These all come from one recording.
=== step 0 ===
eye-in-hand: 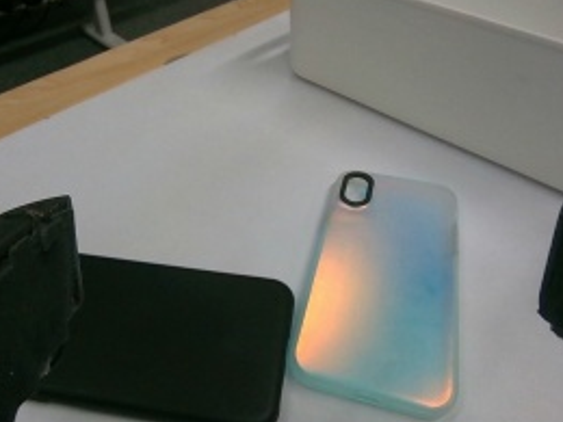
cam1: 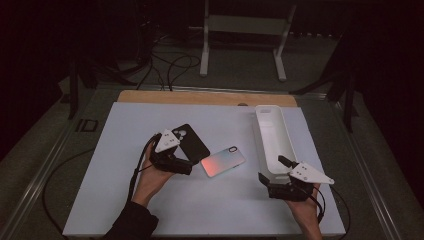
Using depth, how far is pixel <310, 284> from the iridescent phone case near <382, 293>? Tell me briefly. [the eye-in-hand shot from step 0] Just about 3.8 centimetres.
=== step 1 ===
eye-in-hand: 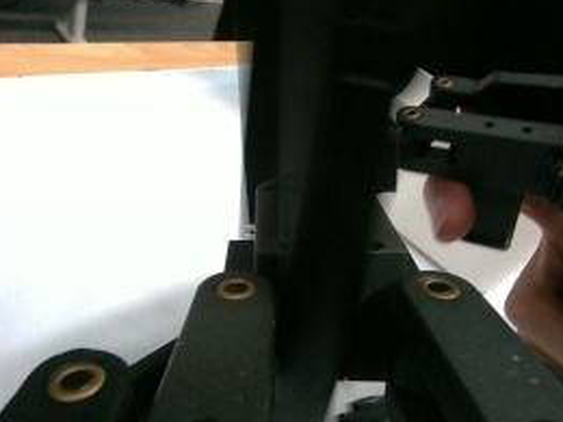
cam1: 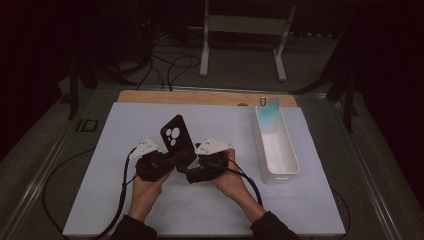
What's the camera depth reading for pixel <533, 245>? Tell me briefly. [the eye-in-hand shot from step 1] 31.9 centimetres or so.
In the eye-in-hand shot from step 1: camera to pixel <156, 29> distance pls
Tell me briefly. 215.1 centimetres or so.
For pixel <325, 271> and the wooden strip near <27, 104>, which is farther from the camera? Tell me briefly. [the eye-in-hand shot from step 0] the wooden strip near <27, 104>
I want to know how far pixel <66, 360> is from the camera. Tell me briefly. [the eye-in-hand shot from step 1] 6.1 centimetres or so.
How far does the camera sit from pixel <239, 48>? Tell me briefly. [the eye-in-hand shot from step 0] 43.5 centimetres.
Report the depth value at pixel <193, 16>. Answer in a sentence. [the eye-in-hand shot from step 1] That's 244.4 centimetres.
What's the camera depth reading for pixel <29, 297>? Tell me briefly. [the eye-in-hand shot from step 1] 22.7 centimetres.
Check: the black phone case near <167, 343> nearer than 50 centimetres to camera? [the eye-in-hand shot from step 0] Yep.
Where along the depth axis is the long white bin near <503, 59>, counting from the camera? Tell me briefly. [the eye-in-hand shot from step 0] Around 27.5 centimetres.
